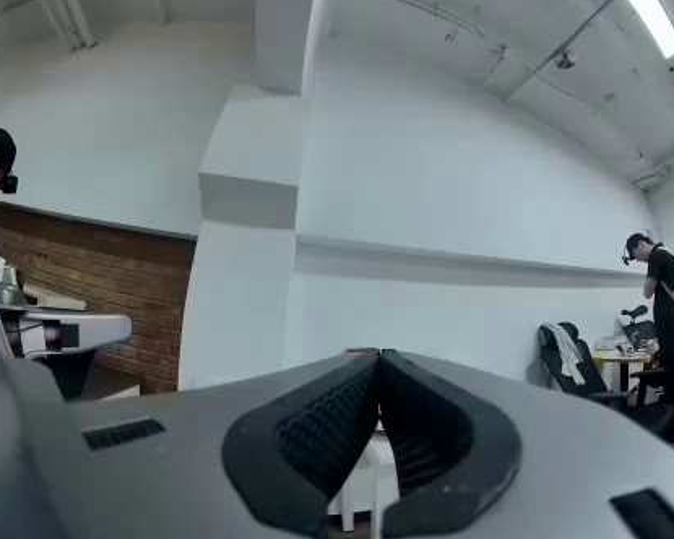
The spot at x=205, y=179 has a depth from the camera of 35 inches.
Of the spot at x=265, y=202 and the spot at x=595, y=163, the camera is closer to the spot at x=265, y=202.
Checking the spot at x=429, y=302 against the spot at x=218, y=293, the farther from the camera turns out to be the spot at x=429, y=302.
The distance from the camera to the spot at x=192, y=273 comes out to 37 inches.
Measured from the camera, the spot at x=374, y=107 is 51 inches away.
The distance from the spot at x=218, y=293 to the spot at x=205, y=179 is 17 inches.
